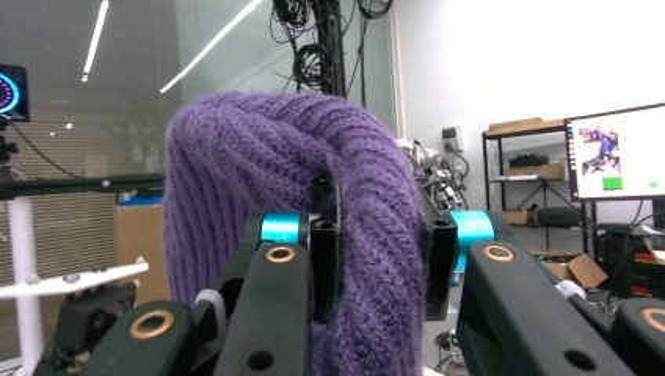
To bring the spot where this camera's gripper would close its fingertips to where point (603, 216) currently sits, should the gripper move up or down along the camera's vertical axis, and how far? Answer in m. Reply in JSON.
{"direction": "down", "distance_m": 0.214}

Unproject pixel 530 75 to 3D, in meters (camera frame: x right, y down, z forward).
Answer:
(1.741, -0.983, 2.958)

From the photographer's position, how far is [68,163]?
2.207 m

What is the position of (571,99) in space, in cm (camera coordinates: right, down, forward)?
(194.5, -72.0, 273.9)

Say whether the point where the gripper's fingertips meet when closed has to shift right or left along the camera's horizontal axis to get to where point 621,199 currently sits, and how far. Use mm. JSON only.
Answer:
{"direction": "right", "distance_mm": 1174}

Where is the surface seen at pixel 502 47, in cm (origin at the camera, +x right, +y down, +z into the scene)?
(157.8, -129.9, 312.6)

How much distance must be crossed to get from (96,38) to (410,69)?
2.990 m

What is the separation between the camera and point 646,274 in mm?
2156

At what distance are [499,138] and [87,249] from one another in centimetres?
330.6

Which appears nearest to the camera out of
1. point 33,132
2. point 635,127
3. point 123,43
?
point 635,127

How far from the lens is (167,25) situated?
255.7 cm

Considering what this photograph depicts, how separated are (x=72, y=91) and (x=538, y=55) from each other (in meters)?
3.587

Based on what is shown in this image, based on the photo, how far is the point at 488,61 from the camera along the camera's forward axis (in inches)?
127.16

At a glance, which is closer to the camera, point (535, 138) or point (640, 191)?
point (640, 191)

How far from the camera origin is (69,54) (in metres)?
2.214

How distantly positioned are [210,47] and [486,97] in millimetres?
2538

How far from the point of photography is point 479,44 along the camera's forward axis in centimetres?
328.9

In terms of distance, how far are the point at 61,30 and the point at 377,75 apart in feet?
9.253

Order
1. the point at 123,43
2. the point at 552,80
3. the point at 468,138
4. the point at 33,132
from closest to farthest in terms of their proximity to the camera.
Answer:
the point at 33,132 → the point at 123,43 → the point at 552,80 → the point at 468,138

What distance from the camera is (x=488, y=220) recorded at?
0.087 meters

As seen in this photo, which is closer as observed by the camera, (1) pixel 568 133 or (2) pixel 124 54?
(1) pixel 568 133

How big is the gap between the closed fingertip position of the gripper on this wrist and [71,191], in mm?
1063

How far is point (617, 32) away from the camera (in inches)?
98.63

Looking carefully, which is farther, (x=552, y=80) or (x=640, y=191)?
(x=552, y=80)

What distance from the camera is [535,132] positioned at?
109.83 inches

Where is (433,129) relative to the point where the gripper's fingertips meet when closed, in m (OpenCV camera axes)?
(1.096, -0.649, 3.589)

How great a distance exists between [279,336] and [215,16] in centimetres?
322.7
